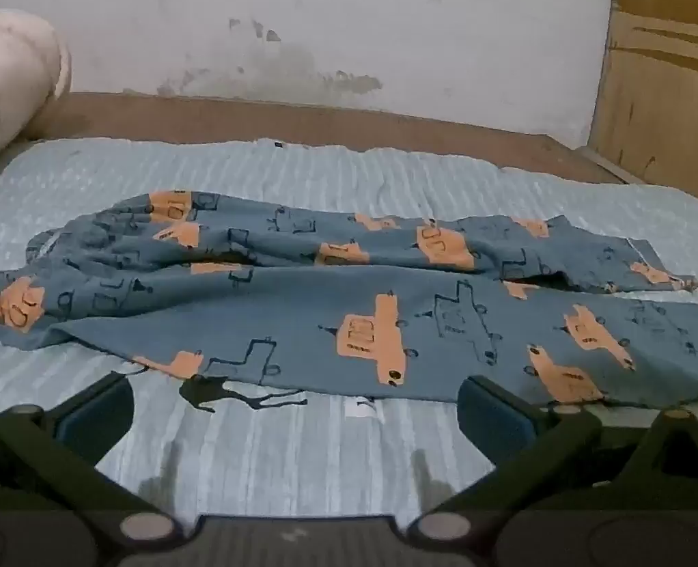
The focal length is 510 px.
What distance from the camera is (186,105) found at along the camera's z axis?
4.319ft

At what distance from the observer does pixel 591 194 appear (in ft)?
2.422

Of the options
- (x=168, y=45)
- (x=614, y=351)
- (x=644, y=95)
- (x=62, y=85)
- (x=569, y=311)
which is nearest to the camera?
(x=614, y=351)

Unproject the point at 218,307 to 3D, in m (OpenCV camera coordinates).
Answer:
(-0.086, 0.016, 0.327)

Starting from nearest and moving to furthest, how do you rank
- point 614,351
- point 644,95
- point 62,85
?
point 614,351 < point 62,85 < point 644,95

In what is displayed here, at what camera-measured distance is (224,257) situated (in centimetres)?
38.2

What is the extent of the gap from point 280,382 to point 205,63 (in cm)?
145.0

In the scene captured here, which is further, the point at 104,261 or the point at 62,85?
the point at 62,85

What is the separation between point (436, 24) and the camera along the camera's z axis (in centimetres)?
142.1

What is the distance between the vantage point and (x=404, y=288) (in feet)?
1.235

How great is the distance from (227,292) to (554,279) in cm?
29.6

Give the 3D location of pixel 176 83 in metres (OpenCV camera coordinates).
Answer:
(-0.545, -0.641, 1.473)

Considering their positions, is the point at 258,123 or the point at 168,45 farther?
the point at 168,45

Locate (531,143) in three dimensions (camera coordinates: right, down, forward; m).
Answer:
(0.550, -0.406, 1.404)

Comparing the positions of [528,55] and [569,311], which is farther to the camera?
[528,55]

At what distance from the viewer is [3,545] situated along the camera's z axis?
0.047 m

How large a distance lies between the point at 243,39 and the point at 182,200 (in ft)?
3.777

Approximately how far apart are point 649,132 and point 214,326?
139.7 centimetres

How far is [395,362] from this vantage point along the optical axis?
0.303 metres

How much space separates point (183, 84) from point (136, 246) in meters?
1.309

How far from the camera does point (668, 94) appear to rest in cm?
112.4

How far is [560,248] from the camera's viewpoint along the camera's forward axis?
1.660 feet

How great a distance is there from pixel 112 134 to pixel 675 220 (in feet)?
3.587
